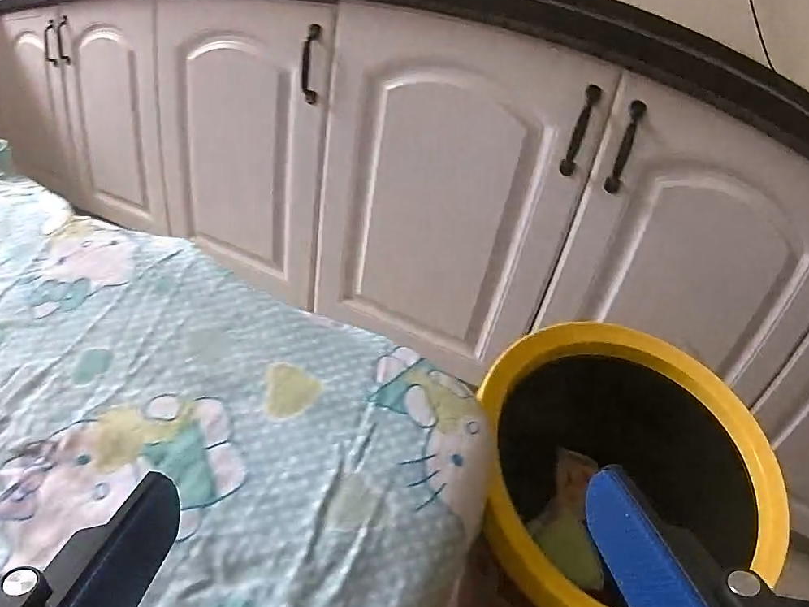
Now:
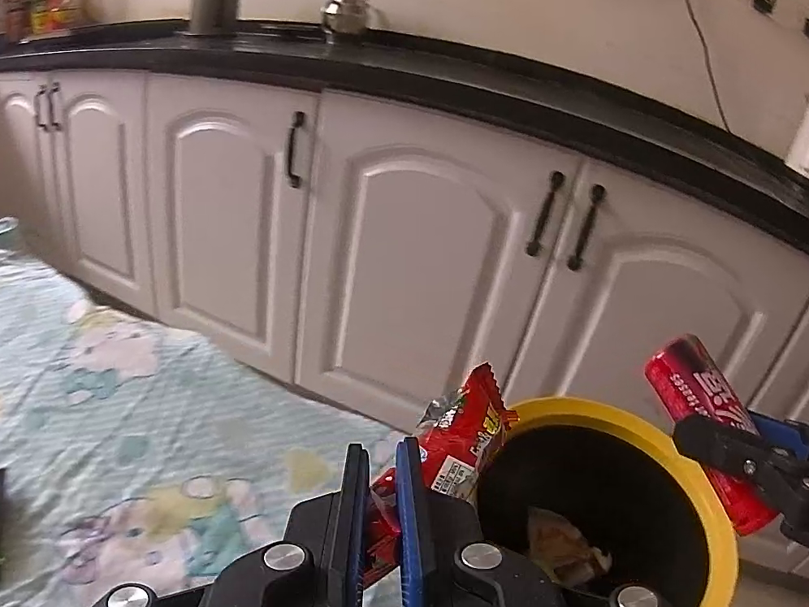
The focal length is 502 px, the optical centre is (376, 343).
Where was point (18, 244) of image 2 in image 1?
[8, 167]
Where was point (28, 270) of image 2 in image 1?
[13, 189]
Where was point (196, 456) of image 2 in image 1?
[164, 371]
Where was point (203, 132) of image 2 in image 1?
[214, 52]
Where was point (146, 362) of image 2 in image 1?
[121, 270]
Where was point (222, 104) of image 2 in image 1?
[234, 22]
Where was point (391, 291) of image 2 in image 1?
[413, 213]
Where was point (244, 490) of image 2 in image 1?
[215, 411]
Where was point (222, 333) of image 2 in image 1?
[236, 260]
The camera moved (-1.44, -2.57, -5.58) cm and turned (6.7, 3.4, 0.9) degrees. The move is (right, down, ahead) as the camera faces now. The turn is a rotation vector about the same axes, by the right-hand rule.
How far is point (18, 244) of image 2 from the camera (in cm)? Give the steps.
Match in image 1: (8, 167)
Lens distortion: too large to triangulate
Estimated depth ~ 47.0 cm
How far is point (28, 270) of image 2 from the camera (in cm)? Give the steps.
Match in image 1: (13, 189)
Lens distortion: too large to triangulate
Estimated depth ~ 42.5 cm
